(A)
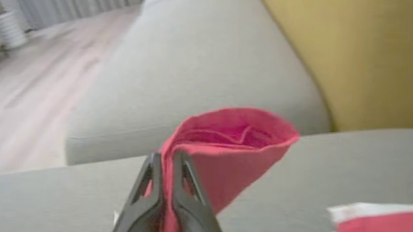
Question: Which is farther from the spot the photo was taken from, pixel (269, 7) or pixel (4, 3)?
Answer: Pixel (4, 3)

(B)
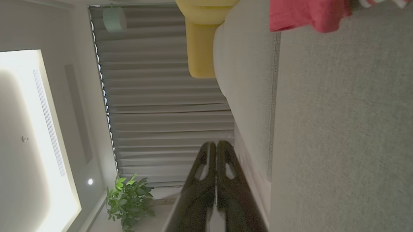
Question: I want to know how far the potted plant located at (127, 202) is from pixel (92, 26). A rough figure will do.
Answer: 8 ft

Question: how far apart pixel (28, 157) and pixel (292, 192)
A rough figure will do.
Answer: 10 ft

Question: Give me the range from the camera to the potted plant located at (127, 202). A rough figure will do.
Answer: 11 ft

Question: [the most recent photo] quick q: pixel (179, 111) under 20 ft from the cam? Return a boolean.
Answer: True

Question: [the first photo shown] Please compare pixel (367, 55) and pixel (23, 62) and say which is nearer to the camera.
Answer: Pixel (367, 55)

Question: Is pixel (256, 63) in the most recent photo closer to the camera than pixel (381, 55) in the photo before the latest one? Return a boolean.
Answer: False

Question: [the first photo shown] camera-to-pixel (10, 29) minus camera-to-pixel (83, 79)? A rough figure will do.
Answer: 3 ft

